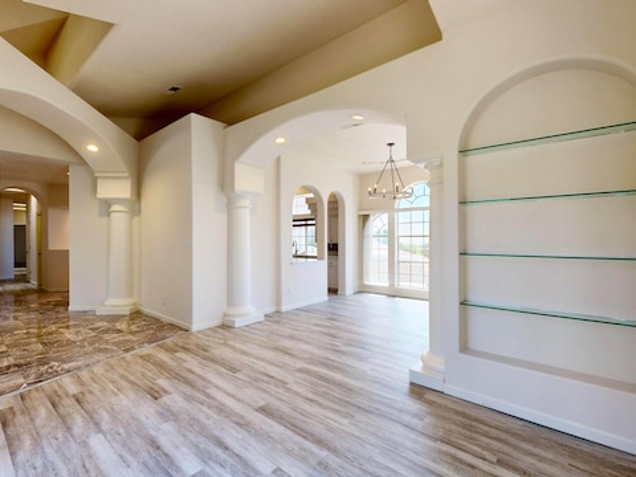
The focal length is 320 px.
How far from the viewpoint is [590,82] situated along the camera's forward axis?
2.31m

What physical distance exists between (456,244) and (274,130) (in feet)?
8.20

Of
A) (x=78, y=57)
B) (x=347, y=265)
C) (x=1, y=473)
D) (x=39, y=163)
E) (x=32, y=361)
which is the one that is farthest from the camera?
(x=347, y=265)

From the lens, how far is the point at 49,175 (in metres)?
6.11

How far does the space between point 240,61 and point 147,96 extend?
183 centimetres

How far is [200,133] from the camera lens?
14.3 feet

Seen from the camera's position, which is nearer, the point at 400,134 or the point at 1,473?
the point at 1,473

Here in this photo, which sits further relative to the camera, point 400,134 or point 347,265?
point 347,265

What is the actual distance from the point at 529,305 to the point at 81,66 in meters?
5.49

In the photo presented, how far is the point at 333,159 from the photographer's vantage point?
6.84 m

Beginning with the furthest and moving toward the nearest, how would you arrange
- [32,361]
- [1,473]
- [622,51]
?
[32,361], [622,51], [1,473]

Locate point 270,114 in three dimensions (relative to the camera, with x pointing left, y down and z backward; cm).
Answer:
(62, -156, -395)

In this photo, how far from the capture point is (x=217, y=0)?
9.51 ft

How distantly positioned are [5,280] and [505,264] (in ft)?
40.8

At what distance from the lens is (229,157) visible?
4553mm

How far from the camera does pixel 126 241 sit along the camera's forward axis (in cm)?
520

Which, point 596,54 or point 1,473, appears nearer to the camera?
point 1,473

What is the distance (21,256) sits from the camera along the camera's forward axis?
36.5ft

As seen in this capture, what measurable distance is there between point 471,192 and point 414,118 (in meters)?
0.79

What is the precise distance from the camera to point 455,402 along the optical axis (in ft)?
8.50

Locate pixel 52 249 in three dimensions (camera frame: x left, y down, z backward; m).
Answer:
(6.49, 0.27, -7.04)

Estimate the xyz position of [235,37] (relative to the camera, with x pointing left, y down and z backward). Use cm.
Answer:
(97, -229, -354)

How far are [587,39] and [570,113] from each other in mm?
434
